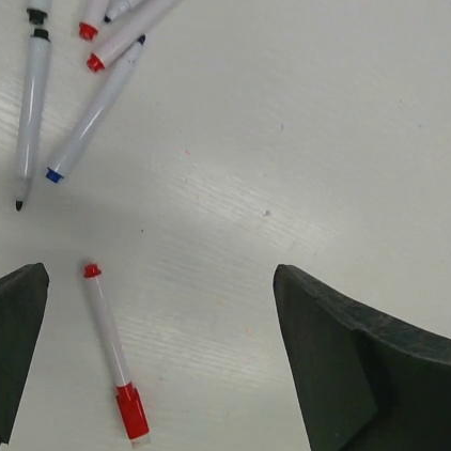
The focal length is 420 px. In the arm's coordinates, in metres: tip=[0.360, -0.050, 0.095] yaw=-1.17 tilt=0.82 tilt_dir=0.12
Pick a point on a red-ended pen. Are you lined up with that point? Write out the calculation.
Red-ended pen: pixel (128, 402)
Spot straight below the gripper: (122, 240)
Gap right in the picture ~ 0.001 m
Gap up in the picture ~ -0.092 m
Picture right, in the arm's axes = (cos(yaw), sin(yaw)) = (cos(-1.17), sin(-1.17)) = (0.390, -0.921)
Picture up, in the arm's axes = (-sin(yaw), cos(yaw)) = (0.921, 0.390)
Move = gap right * picture right + gap up * picture up = 0.001 * (0.390, -0.921) + (-0.092) * (0.921, 0.390) = (-0.084, -0.037) m
Target = tip + move = (0.360, -0.050) + (-0.084, -0.037) = (0.276, -0.087) m
Distance to move = sqrt((-0.084)**2 + (-0.037)**2) = 0.092 m
Lined up (within 0.02 m)? 0.092 >= 0.02, so no
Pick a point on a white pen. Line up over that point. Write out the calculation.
White pen: pixel (67, 154)
Spot straight below the gripper: (122, 240)
Gap right in the picture ~ -0.027 m
Gap up in the picture ~ 0.045 m
Picture right, in the arm's axes = (cos(yaw), sin(yaw)) = (cos(-1.17), sin(-1.17)) = (0.390, -0.921)
Picture up, in the arm's axes = (-sin(yaw), cos(yaw)) = (0.921, 0.390)
Move = gap right * picture right + gap up * picture up = -0.027 * (0.390, -0.921) + 0.045 * (0.921, 0.390) = (0.031, 0.042) m
Target = tip + move = (0.360, -0.050) + (0.031, 0.042) = (0.391, -0.008) m
Distance to move = sqrt(0.031**2 + 0.042**2) = 0.052 m
Lined up before moving (within 0.02 m)? 0.052 >= 0.02, so no
